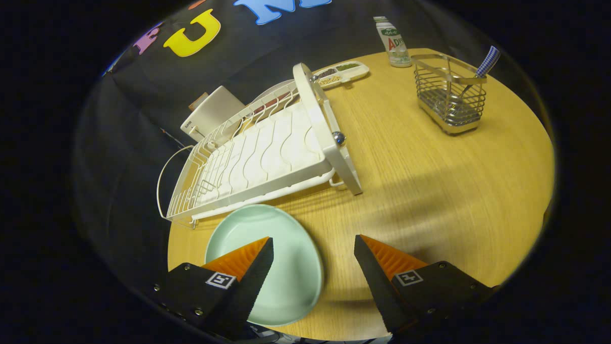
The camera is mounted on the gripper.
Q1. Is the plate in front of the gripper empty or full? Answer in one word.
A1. Empty

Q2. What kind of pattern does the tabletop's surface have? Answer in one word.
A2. Woodgrain

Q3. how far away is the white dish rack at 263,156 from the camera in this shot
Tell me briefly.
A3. About 30.5 centimeters from the camera.

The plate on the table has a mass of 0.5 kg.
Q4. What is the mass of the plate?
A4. The plate has a mass of 0.5 kg.

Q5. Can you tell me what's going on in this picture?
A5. A two-fingered gripper is held over a wooden table with a round plate, a white dish rack, a small wire basket and a bottle, against a dark backdrop with colourful letters.

